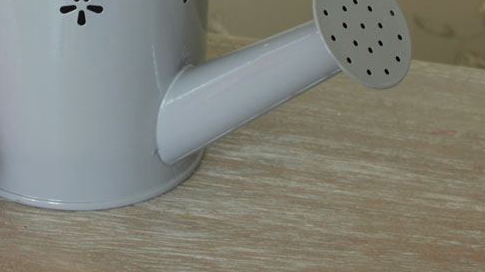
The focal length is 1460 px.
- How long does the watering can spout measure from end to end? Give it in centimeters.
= 10.7
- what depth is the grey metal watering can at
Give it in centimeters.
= 57.4
